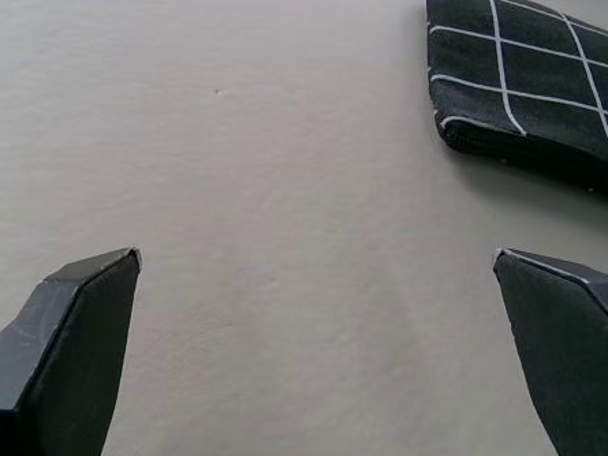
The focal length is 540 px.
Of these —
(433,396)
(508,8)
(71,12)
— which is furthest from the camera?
(508,8)

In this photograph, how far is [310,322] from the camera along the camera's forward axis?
0.478 ft

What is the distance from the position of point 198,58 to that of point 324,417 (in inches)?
5.42

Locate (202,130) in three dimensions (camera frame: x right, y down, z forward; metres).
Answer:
(-0.034, -0.032, 0.179)

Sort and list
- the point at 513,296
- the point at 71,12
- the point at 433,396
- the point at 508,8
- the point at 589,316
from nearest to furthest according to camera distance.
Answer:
1. the point at 589,316
2. the point at 513,296
3. the point at 433,396
4. the point at 71,12
5. the point at 508,8

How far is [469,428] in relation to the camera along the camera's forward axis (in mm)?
139

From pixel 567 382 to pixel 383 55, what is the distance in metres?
0.188

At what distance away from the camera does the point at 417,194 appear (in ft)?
0.631

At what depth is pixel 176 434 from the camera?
0.114 meters

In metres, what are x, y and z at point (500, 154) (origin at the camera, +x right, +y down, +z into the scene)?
(0.074, -0.028, 0.208)

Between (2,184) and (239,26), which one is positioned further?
(239,26)

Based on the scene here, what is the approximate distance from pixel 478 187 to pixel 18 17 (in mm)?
176

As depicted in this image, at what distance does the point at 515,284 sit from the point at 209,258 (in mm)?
81

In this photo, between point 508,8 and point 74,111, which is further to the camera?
point 508,8

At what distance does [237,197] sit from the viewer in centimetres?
16.5

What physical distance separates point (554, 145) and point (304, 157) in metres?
0.097

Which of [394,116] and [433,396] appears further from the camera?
[394,116]

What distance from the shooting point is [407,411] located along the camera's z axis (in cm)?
13.7

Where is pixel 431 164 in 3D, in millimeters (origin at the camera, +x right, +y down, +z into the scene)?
(47, -24, 205)

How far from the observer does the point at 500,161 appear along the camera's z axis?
21.8 centimetres

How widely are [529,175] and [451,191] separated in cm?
4.2

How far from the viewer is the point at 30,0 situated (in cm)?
19.2

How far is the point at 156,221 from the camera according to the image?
0.150 metres
